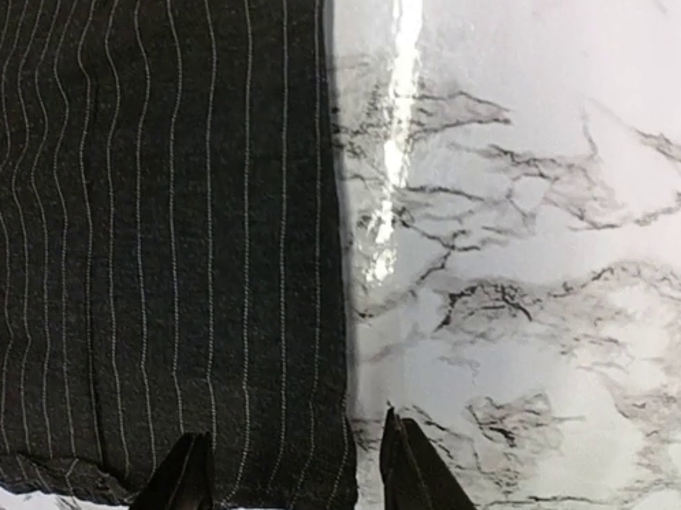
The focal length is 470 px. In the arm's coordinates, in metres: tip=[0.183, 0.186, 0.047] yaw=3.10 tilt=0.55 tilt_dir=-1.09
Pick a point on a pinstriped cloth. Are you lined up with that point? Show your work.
Pinstriped cloth: at (97, 239)
Where the gripper would land: (320, 397)
Error right in the picture ≈ -0.073 m
Error up in the picture ≈ 0.045 m
Picture right, in the arm's axes = (cos(yaw), sin(yaw)) = (cos(3.10), sin(3.10)) = (-0.999, 0.042)
Picture up, in the arm's axes = (-sin(yaw), cos(yaw)) = (-0.042, -0.999)
Move = error right · picture right + error up · picture up = -0.073 · (-0.999, 0.042) + 0.045 · (-0.042, -0.999) = (0.071, -0.048) m
Goal = tip + move = (0.183, 0.186) + (0.071, -0.048) = (0.254, 0.138) m
Length of the move = √(0.071² + (-0.048)²) = 0.086 m
Lined up (within 0.02 m)? 0.086 ≥ 0.02, so no
